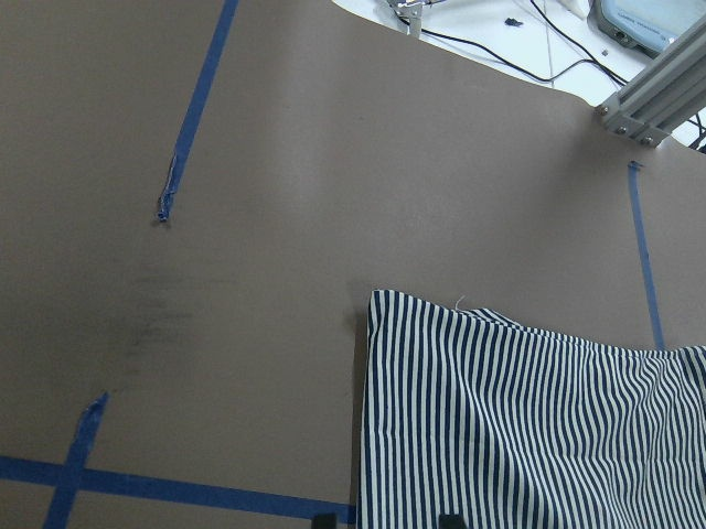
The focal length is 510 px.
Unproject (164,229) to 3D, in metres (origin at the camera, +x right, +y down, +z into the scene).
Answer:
(-0.117, -0.023, 0.318)

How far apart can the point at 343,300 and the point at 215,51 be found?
0.705ft

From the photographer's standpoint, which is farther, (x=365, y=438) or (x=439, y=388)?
(x=439, y=388)

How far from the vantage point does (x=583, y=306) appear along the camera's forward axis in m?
0.41

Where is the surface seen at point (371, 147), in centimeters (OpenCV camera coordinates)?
(1.4, -9.4, 40.1)

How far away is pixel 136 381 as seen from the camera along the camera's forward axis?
0.28 m

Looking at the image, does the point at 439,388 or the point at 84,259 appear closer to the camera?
the point at 84,259

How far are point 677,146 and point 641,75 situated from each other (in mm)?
118

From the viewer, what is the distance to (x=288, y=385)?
30.5 cm

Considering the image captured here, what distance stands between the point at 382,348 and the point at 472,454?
86 mm

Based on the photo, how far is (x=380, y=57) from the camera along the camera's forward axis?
0.44 meters

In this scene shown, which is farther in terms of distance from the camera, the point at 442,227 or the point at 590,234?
the point at 590,234

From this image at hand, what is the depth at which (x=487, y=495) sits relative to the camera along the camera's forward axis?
0.32 meters

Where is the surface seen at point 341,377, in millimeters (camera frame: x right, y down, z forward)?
(-8, 68, 318)

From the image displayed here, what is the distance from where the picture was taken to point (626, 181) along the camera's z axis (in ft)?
1.61

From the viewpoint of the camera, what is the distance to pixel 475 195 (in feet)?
1.37

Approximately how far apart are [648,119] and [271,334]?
0.42 metres

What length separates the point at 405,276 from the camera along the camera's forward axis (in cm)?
36.5

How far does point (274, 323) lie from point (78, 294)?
110 mm

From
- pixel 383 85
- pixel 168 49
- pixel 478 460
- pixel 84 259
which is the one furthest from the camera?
pixel 383 85

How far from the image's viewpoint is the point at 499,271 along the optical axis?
15.54 inches

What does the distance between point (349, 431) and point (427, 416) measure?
5.3cm

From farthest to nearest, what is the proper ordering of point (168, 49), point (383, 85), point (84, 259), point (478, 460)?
1. point (383, 85)
2. point (168, 49)
3. point (478, 460)
4. point (84, 259)
